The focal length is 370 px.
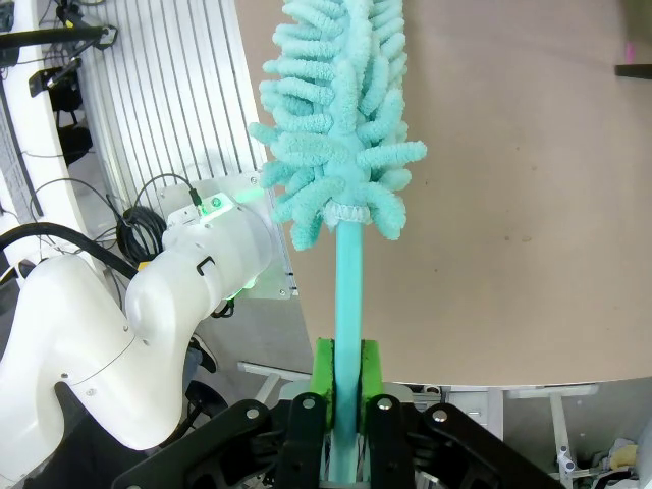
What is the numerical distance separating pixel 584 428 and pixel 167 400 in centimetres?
194.1

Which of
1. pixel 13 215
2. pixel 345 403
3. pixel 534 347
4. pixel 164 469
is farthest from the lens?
pixel 13 215

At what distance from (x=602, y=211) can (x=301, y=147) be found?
338 millimetres

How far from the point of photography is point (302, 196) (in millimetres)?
131

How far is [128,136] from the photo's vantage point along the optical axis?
0.662 m

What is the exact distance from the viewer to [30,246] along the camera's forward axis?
0.817 meters

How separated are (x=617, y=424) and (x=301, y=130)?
6.956ft

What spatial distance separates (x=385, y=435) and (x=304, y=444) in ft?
0.074

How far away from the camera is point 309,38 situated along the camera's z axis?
0.456ft

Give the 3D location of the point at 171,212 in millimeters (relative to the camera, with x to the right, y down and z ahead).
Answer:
(-299, -87, 714)

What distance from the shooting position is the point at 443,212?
37.5cm

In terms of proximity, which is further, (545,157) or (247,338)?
(247,338)

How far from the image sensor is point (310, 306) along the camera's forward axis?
517mm

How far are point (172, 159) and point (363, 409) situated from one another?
0.651m

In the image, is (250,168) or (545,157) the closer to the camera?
(545,157)

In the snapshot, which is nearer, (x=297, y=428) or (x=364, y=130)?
(x=297, y=428)

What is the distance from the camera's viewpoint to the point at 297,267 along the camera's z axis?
0.493 meters

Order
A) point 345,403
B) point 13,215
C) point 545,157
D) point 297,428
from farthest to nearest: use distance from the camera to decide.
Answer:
point 13,215
point 545,157
point 345,403
point 297,428

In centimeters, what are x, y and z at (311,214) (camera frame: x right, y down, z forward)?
(-0.3, -1.5, 13.2)

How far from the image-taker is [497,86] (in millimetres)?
294

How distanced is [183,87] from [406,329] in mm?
525

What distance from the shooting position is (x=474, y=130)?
324 mm

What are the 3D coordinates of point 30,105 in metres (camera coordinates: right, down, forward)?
(-0.606, -0.314, 0.565)
